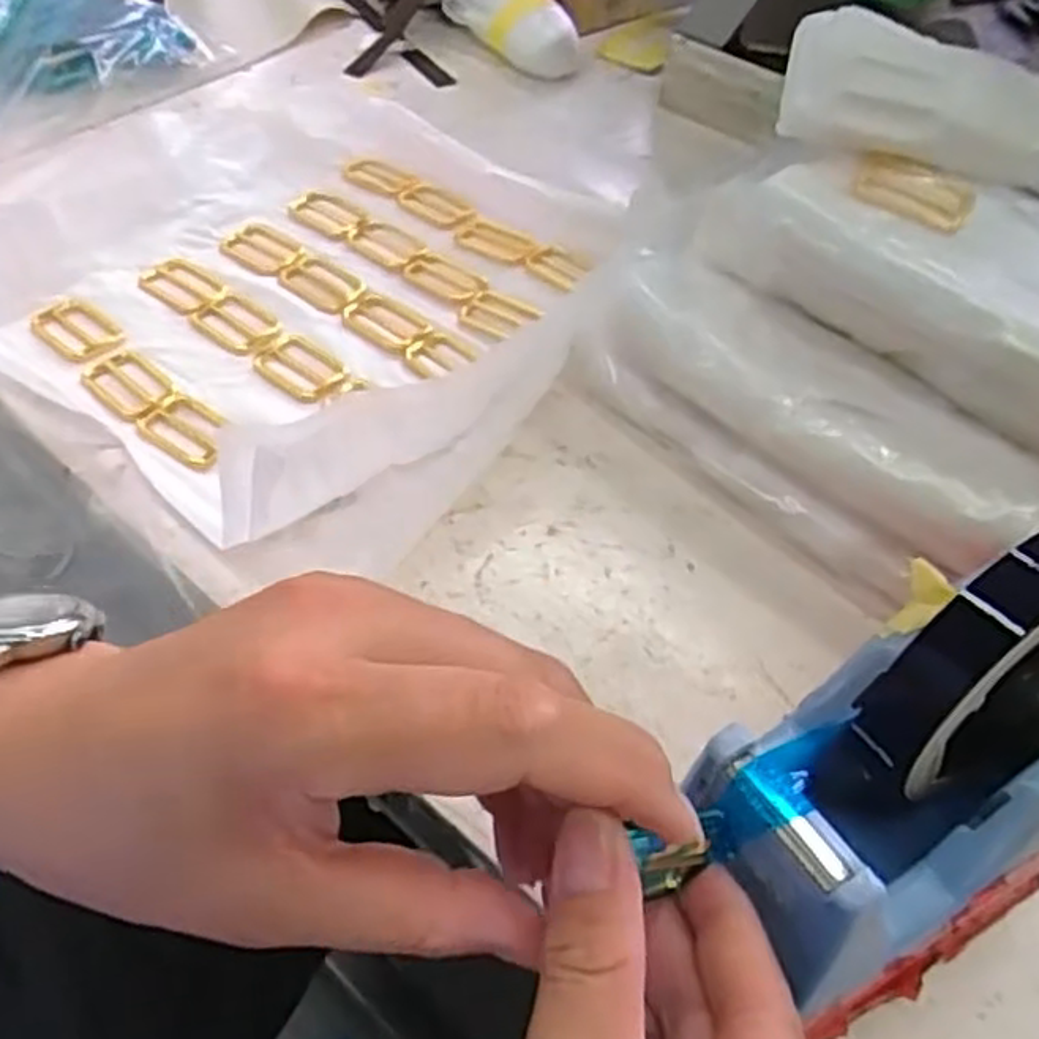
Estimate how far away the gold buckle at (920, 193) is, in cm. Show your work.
Opposite edges: (854, 169), (970, 213)
Actual size ≈ 5.0 cm
Size in pixels = √((970 − 854)² + (213 − 169)²) = 124 px
Focal length ≈ 1000 px
Distance from the camera = focal length × actual size ÷ size in pixels = 1000 × 5.0 ÷ 124 = 40.3 cm
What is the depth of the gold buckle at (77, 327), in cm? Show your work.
Opposite edges: (46, 305), (105, 354)
Actual size ≈ 3.8 cm
Size in pixels = √((105 − 46)² + (354 − 305)²) = 77 px
Distance from the camera = focal length × actual size ÷ size in pixels = 1000 × 3.8 ÷ 77 = 49.4 cm
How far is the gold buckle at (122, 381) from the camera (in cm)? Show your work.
Opposite edges: (101, 358), (153, 411)
Actual size ≈ 3.6 cm
Size in pixels = √((153 − 101)² + (411 − 358)²) = 74 px
Distance from the camera = focal length × actual size ÷ size in pixels = 1000 × 3.6 ÷ 74 = 48.6 cm
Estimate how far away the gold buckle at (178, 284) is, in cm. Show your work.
Opposite edges: (138, 281), (229, 290)
Actual size ≈ 4.8 cm
Size in pixels = √((229 − 138)² + (290 − 281)²) = 91 px
Distance from the camera = focal length × actual size ÷ size in pixels = 1000 × 4.8 ÷ 91 = 52.7 cm
